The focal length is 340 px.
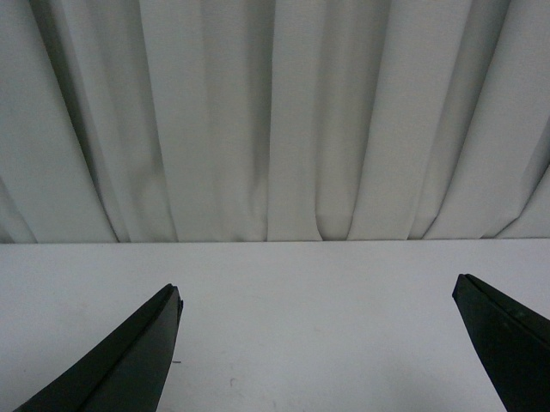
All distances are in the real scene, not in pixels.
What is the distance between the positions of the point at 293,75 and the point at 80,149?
294 mm

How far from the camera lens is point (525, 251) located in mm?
529

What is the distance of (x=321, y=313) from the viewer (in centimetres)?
42.5

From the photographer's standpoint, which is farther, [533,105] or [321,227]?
[321,227]

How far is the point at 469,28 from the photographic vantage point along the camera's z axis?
37.6cm

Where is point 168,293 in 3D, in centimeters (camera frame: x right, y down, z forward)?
(-3.0, 2.3, 9.6)

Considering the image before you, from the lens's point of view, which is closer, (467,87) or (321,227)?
(467,87)

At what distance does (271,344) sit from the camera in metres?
0.385

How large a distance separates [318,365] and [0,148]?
1.570ft

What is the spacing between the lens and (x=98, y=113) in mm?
410

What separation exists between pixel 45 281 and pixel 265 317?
1.046 feet

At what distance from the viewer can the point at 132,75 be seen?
15.61 inches

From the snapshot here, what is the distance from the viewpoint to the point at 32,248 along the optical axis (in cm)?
54.0

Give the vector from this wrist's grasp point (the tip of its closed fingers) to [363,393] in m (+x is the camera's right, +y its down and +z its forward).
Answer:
(0.079, 0.159, 0.235)

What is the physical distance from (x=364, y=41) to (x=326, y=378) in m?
0.367

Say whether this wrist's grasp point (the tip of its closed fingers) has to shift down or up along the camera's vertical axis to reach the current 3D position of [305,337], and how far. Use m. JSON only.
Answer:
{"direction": "down", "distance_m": 0.125}

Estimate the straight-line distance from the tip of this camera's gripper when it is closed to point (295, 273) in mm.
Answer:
397

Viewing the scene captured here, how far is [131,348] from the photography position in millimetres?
77

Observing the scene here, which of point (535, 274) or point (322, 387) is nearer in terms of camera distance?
point (322, 387)

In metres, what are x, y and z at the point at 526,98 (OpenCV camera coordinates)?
(0.295, -0.132, 0.398)

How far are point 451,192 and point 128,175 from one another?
17.89 inches

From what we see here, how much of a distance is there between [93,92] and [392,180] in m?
0.389

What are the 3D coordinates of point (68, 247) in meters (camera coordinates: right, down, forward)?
(-0.330, 0.060, 0.542)

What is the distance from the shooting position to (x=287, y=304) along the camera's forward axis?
439 millimetres

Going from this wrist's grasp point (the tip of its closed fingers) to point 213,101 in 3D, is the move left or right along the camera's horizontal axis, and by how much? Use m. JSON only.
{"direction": "left", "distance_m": 0.081}
